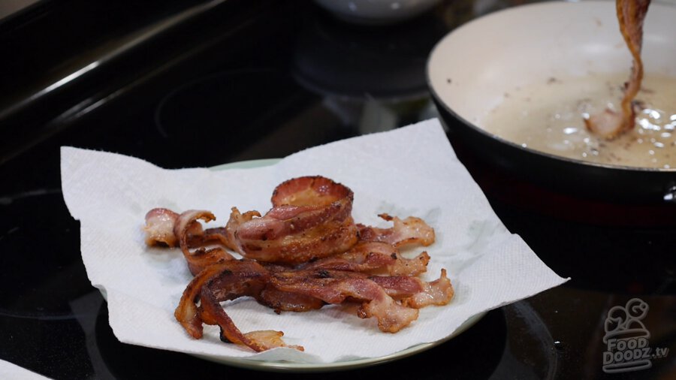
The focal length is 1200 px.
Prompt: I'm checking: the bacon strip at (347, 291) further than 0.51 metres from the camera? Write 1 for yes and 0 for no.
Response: 1

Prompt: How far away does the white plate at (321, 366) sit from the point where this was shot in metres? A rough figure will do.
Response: 0.68 metres

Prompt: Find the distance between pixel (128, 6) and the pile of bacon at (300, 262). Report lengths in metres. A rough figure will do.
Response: 0.37 metres

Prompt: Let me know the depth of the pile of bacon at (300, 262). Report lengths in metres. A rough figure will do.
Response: 0.77 metres

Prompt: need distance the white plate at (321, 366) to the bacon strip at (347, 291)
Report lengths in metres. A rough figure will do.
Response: 0.06 metres

